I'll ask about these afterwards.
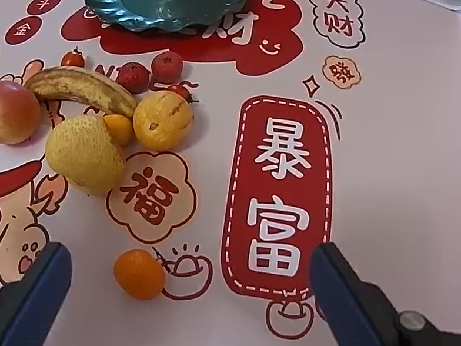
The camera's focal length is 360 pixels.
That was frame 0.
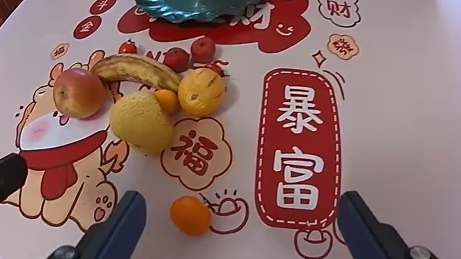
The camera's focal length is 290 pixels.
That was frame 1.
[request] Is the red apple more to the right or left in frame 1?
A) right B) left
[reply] B) left
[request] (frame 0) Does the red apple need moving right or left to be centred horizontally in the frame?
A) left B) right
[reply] B) right
